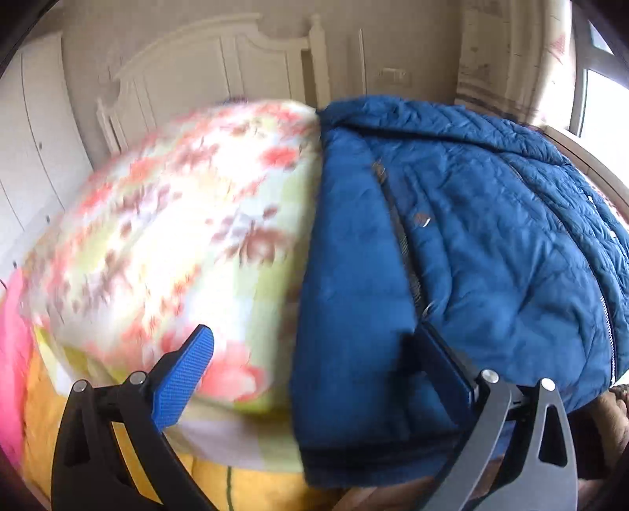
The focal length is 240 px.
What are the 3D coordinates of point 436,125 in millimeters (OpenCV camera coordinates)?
(178, -194, 281)

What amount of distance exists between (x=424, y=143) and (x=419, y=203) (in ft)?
0.524

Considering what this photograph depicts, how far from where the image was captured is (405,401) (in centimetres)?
9.1

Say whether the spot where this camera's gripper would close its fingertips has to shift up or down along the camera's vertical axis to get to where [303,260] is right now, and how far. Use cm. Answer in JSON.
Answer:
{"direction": "up", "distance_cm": 3.4}

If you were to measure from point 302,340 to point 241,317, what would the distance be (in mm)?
55

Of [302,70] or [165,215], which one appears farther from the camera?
[302,70]

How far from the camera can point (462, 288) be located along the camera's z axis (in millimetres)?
127

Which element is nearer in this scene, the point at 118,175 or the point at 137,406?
the point at 137,406

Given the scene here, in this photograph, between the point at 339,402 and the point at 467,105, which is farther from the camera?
the point at 467,105

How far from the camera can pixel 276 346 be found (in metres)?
0.138

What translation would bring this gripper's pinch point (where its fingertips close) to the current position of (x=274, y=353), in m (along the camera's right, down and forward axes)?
(-0.023, 0.020, 0.004)

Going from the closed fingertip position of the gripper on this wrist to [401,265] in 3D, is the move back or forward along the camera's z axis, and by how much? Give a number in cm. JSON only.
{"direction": "forward", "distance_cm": 2.0}

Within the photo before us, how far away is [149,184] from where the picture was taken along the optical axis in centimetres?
23.3

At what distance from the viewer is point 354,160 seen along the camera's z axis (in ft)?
0.851

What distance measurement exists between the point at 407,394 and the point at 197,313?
0.137 meters

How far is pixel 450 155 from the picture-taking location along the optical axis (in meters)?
0.254

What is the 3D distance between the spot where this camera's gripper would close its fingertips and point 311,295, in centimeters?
1.6

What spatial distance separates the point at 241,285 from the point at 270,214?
8.5cm

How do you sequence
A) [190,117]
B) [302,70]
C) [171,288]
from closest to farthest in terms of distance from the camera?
1. [171,288]
2. [190,117]
3. [302,70]

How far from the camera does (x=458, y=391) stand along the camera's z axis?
0.213 feet

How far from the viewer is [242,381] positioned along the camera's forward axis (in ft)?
0.400

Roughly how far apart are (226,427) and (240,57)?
138.6 cm

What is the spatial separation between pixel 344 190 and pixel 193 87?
1349 mm

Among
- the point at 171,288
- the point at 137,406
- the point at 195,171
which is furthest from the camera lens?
the point at 195,171

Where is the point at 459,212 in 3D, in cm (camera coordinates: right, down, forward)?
(12.4, -4.0, 17.7)

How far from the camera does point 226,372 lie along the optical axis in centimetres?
12.6

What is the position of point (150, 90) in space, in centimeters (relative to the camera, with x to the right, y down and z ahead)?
(-97.2, -100.9, 94.1)
